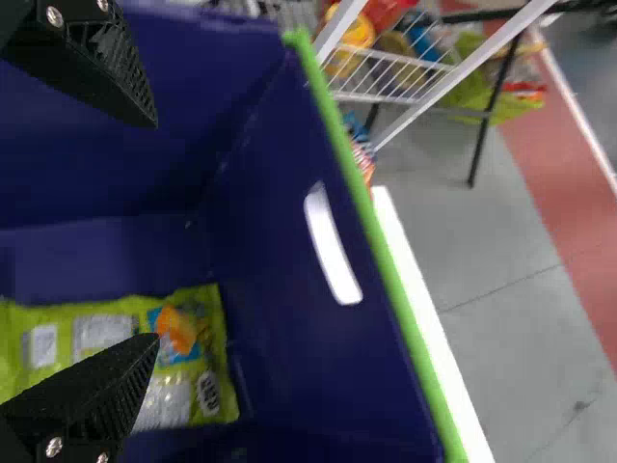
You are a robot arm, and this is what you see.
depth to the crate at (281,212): 14.7 inches
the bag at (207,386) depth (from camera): 17.5 inches
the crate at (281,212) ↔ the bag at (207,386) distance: 9.1 inches
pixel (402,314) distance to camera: 10.5 inches
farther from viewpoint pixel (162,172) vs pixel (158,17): pixel (162,172)
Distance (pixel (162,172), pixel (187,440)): 12.2 inches
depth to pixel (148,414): 15.8 inches
